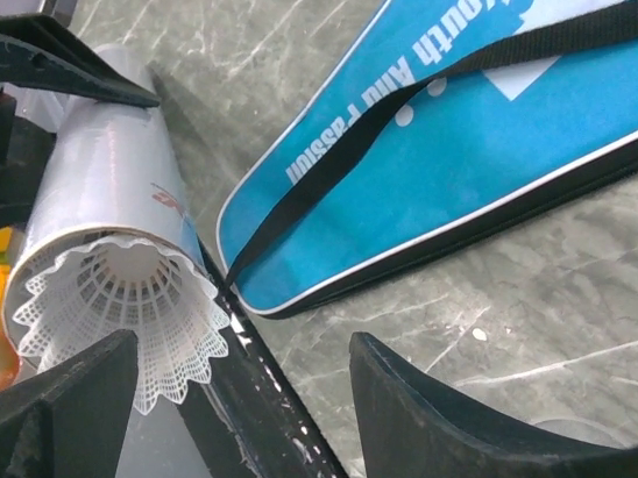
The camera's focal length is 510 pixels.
Prompt: Give the horizontal offset in the image from the fingertips to the bag at (482, 113). No need to be exact. Don't use digits.
Response: Right by five inches

Prompt: Depth estimate for the bag at (482, 113), please. No need to be exact. Don't use digits.
Response: Ten inches

Prompt: What's the distance from the claw tips to the strap at (626, 26)? No need to be exact. Don't use digits.
Response: Nine inches

Prompt: How far does the white shuttlecock at (119, 284) sit to either side of the jaws? No need to be exact. Don't use digits.
Response: Left by two inches

Prompt: Say the depth of the white shuttlecock at (119, 284). No need to be exact. Don't use digits.
Response: Seven inches

